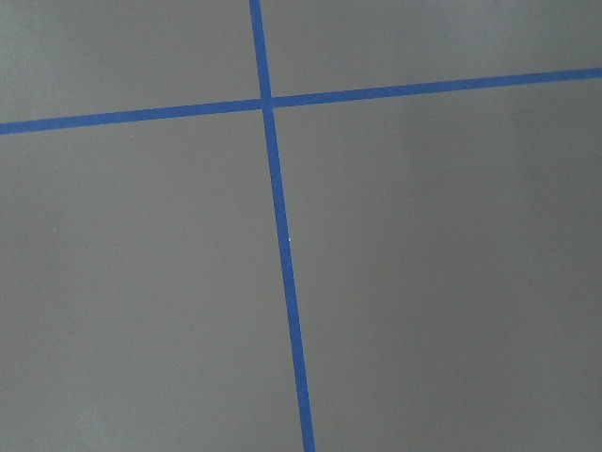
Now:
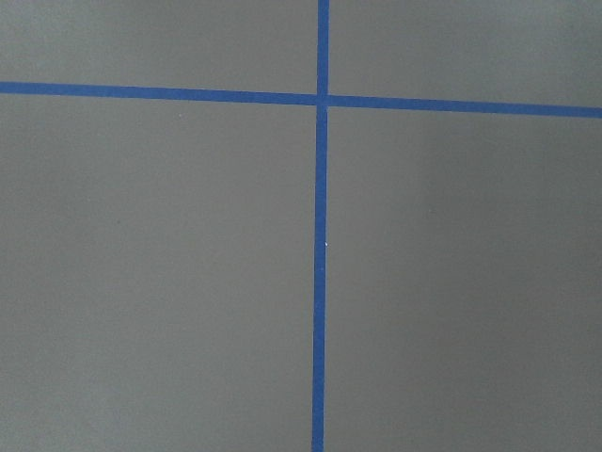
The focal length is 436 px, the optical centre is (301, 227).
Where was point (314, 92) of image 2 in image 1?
[258, 97]
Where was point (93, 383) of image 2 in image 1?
[83, 405]
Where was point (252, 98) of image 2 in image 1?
[199, 110]
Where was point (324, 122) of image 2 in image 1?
[272, 124]
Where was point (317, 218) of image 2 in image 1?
[277, 217]
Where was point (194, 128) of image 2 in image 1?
[147, 147]
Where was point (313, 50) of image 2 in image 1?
[251, 56]
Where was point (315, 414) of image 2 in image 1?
[301, 404]
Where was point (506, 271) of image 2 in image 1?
[465, 242]
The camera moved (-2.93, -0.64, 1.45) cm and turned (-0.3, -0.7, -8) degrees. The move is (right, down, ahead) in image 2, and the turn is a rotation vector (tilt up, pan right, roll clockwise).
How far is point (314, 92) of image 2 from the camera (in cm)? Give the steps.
Match in image 1: (258, 97)
Lens distortion: small
With the camera's turn undone = (258, 97) rotated by (0.3, 0.7, 8) degrees = (282, 90)
Parallax in x = 282 - 314 = -32 px
Pixels from centre = 282 - 301 = -19 px
Depth = (focal length · move right - pixels from centre · move ahead) / parallax = (436 · (-2.93) - (-19) · 1.45) / (-32) = (-1277.48 - (-27.55)) / (-32) = -1249.93 / (-32) = 39.1 cm
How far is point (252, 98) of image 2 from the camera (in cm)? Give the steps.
Match in image 1: (199, 110)
Lens distortion: small
With the camera's turn undone = (199, 110) rotated by (0.3, 0.7, 8) degrees = (222, 95)
Parallax in x = 222 - 252 = -30 px
Pixels from centre = 222 - 301 = -79 px
Depth = (focal length · move right - pixels from centre · move ahead) / parallax = (436 · (-2.93) - (-79) · 1.45) / (-30) = (-1277.48 - (-114.55)) / (-30) = -1162.93 / (-30) = 38.8 cm
